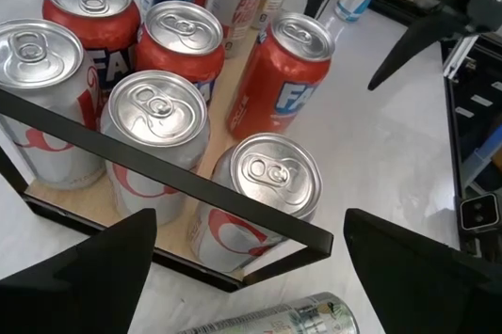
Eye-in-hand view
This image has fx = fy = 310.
<question>If a visual-servo error is the silver-and-red cola can at (267, 168)'s pixel position minus the silver can at (32, 60)'s, does the x part of that error point right or left?</question>
<answer>right</answer>
<question>If a waterline drawn on the image rose steadily from its bottom edge, which of the silver can at (32, 60) or the silver-and-red cola can at (267, 168) would it reach last?</question>
<answer>the silver can</answer>
<question>Is the silver can at (32, 60) neither left of the centre nor in the exact middle of the photo?</question>
<answer>no</answer>
<question>If the silver-and-red cola can at (267, 168) were spun around to face directly toward the red can at (178, 47), which side of the picture would it be facing, left or right?</question>
<answer>left</answer>
